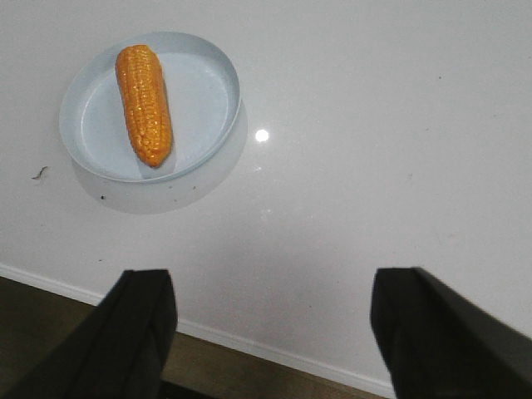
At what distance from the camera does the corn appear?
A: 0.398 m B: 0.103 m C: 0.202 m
A
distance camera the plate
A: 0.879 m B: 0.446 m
B
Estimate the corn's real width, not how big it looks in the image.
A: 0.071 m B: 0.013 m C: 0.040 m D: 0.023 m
C
